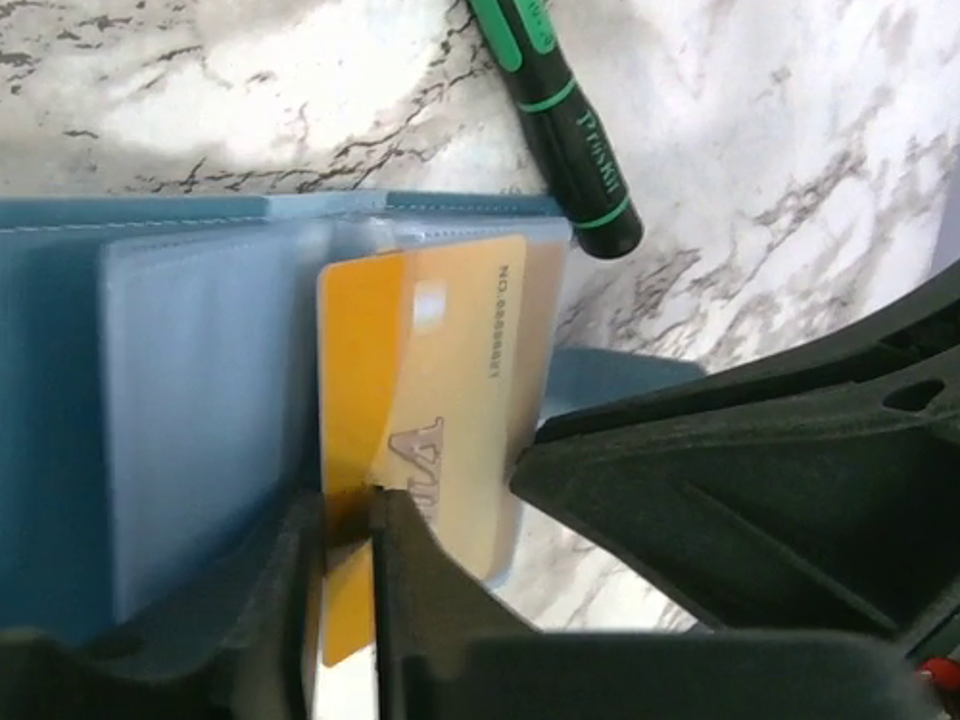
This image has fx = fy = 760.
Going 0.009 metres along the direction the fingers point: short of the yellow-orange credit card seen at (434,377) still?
Yes
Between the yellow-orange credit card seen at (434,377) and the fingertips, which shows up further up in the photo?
The yellow-orange credit card seen at (434,377)
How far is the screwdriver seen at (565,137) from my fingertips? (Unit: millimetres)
~97 millimetres
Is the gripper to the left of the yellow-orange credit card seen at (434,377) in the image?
Yes
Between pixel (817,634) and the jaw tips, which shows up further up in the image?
The jaw tips
